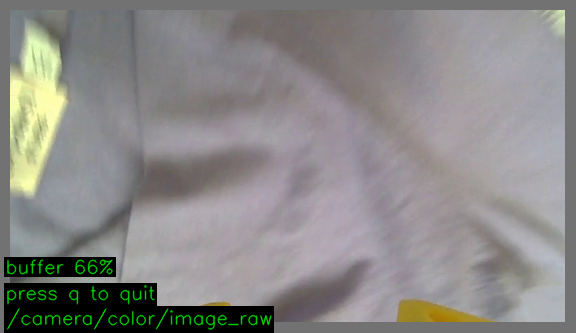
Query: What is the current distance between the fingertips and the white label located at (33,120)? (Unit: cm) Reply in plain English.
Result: The gap is 12 centimetres.
